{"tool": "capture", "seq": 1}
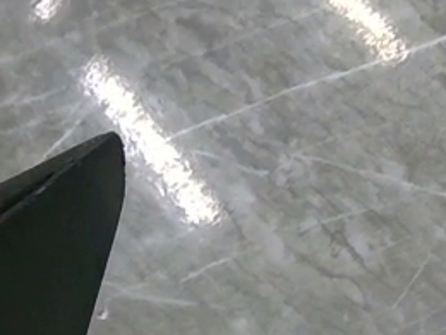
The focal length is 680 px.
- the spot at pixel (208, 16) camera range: 15.6 in
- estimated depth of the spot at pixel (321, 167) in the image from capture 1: 14.6 in
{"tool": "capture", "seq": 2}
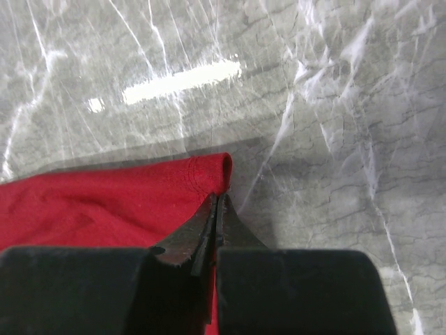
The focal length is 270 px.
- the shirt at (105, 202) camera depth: 8.4 in
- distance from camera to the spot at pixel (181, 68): 6.2 in
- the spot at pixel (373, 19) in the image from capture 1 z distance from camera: 14.4 in
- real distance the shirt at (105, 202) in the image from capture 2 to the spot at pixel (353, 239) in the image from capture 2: 7.0 in
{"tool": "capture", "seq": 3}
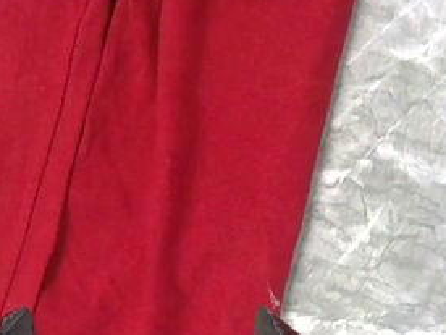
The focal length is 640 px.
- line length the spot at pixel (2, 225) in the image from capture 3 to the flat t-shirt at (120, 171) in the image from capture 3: 2.6 in
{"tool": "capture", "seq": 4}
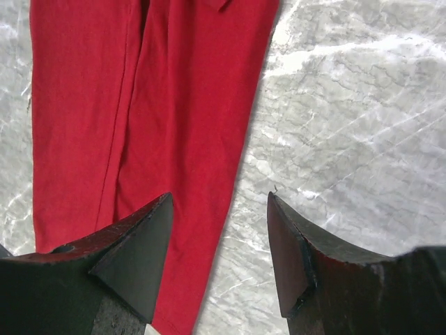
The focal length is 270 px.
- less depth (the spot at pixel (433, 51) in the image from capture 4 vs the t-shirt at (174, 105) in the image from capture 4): The spot at pixel (433, 51) in the image from capture 4
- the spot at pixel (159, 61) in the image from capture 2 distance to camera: 6.4 in
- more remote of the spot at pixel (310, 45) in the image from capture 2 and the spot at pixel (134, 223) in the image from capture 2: The spot at pixel (134, 223) in the image from capture 2
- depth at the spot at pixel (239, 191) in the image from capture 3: 11.0 in
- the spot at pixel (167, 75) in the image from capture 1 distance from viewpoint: 15.8 in
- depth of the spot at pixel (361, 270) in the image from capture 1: 14.3 in
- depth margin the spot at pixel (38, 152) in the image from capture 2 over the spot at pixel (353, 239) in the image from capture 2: 2.9 in
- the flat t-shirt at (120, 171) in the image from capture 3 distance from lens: 11.6 in
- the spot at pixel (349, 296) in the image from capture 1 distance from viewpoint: 14.3 in
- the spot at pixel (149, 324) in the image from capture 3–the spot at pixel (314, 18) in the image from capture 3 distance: 5.9 in
